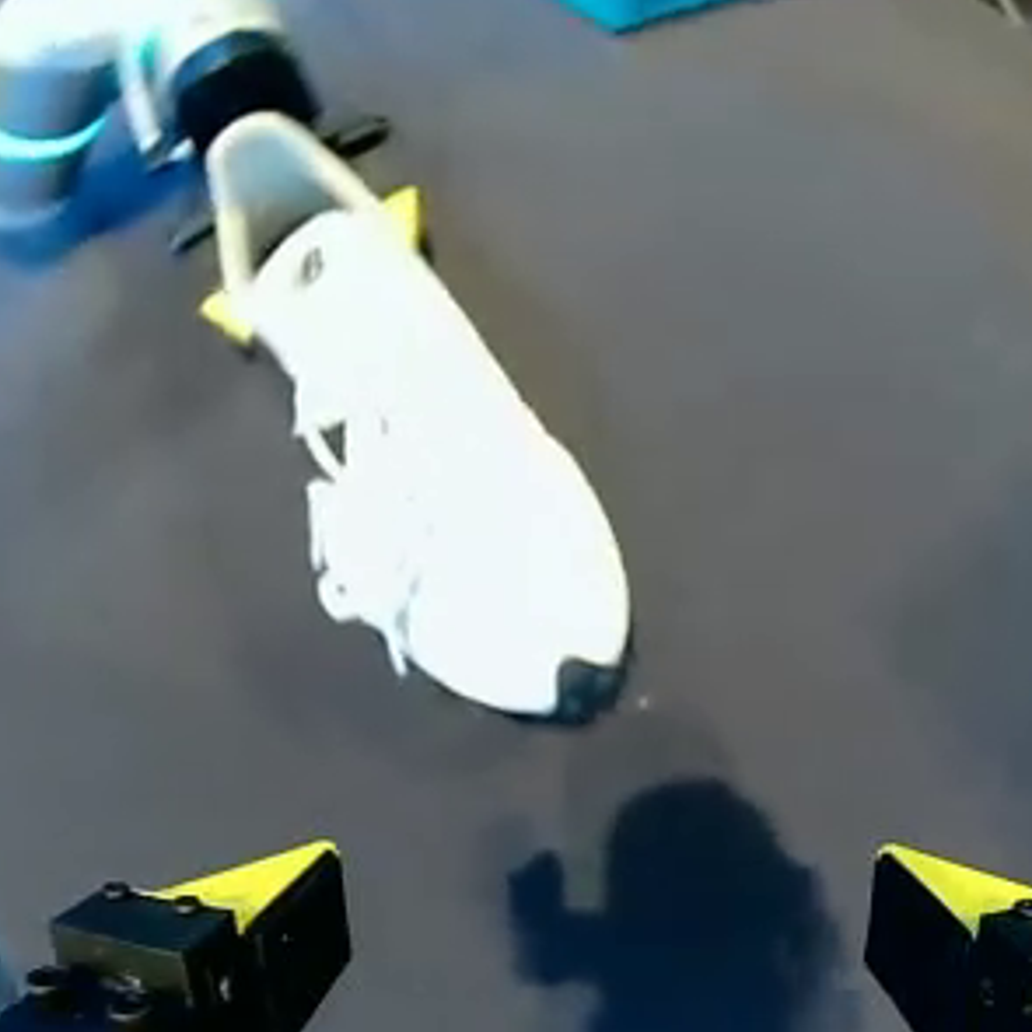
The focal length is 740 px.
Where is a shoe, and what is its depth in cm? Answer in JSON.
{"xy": [463, 536], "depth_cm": 25.3}
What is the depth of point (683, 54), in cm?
40.3
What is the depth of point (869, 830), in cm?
28.8
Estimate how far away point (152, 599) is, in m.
0.326
